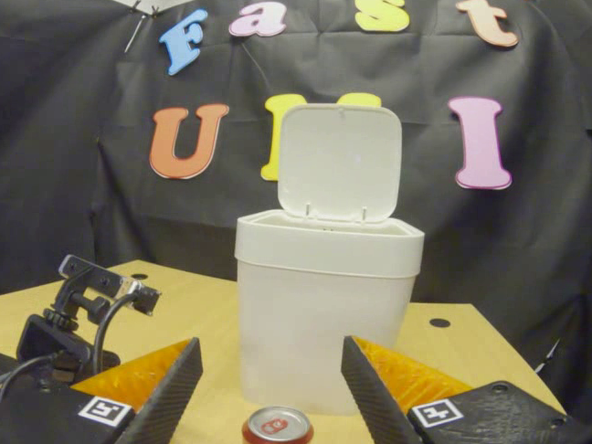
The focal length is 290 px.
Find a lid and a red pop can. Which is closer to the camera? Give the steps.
Lid: pixel (340, 158), depth ≈ 44.0 cm
Red pop can: pixel (279, 430), depth ≈ 20.9 cm
Comparison: 20.9 < 44.0
Closer: red pop can
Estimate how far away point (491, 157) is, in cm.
60.7
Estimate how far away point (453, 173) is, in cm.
66.8
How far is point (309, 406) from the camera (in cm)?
29.7
